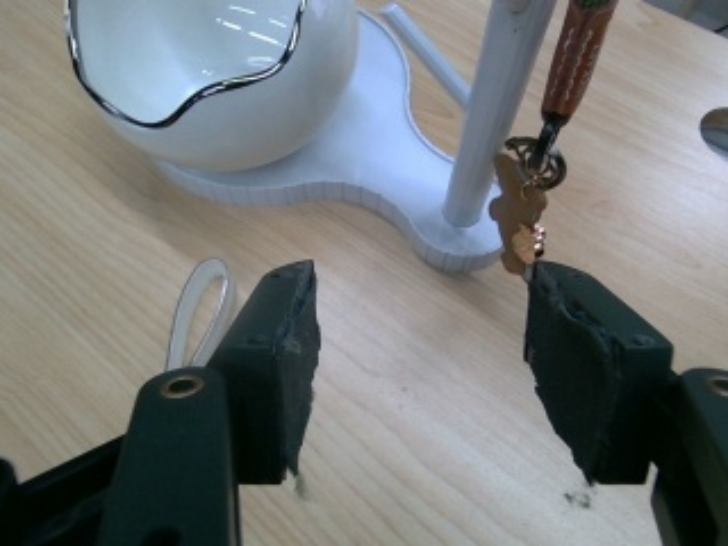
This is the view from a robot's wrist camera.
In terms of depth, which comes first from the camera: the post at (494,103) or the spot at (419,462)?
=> The post at (494,103)
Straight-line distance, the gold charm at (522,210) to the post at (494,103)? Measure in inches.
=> ~1.7 inches
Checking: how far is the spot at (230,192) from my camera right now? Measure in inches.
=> ~10.5 inches
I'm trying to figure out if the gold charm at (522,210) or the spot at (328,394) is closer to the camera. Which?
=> The gold charm at (522,210)
